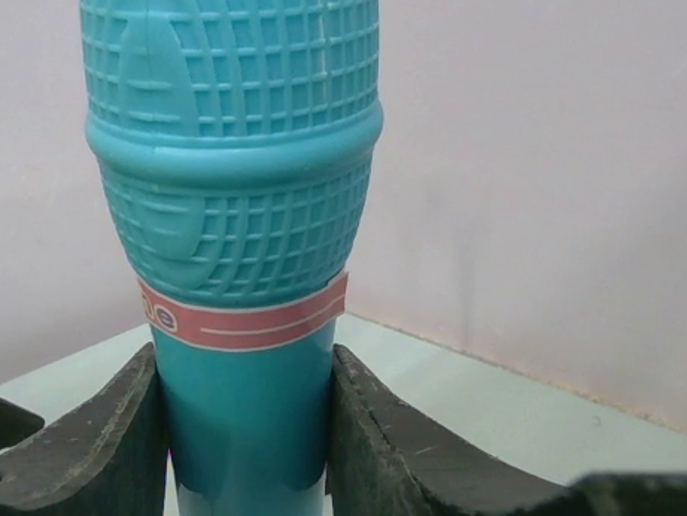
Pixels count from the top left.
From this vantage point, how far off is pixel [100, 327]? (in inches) About 33.4 inches
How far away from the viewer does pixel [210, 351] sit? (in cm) About 9.9 centimetres
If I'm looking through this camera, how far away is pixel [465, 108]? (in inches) About 25.7 inches
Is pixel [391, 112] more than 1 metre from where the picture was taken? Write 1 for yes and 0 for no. 0
